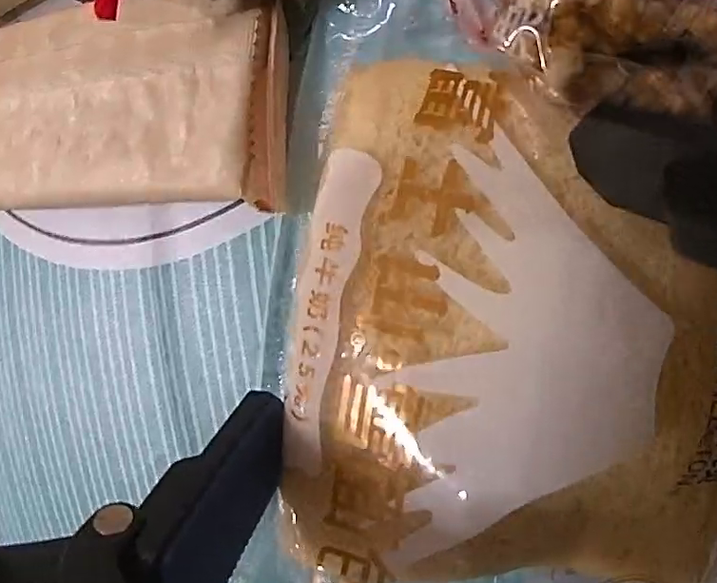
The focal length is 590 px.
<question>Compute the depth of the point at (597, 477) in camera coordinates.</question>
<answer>about 84 mm</answer>
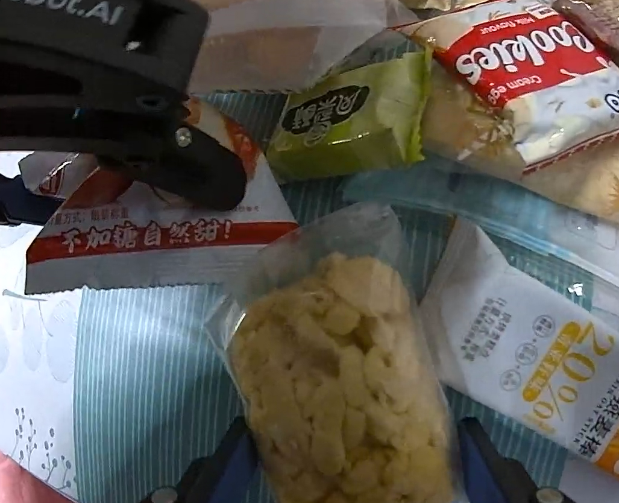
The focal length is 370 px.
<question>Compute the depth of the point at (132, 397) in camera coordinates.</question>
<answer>about 146 mm</answer>
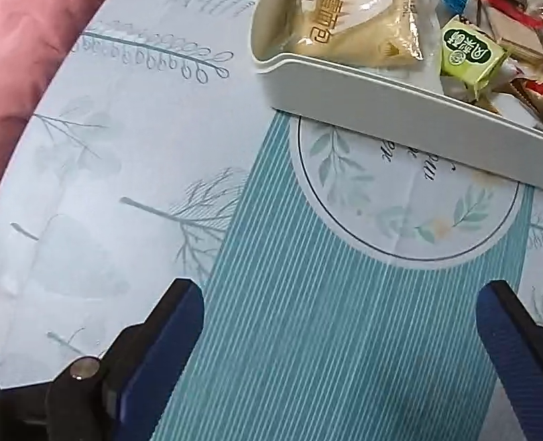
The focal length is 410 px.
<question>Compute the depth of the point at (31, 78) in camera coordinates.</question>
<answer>about 493 mm</answer>
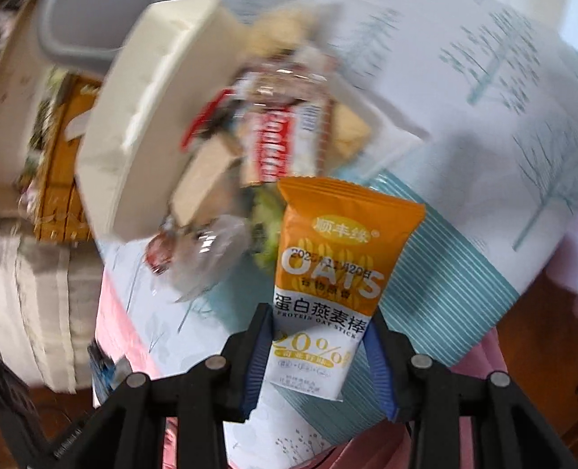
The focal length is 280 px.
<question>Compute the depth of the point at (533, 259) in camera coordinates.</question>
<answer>about 136 mm</answer>
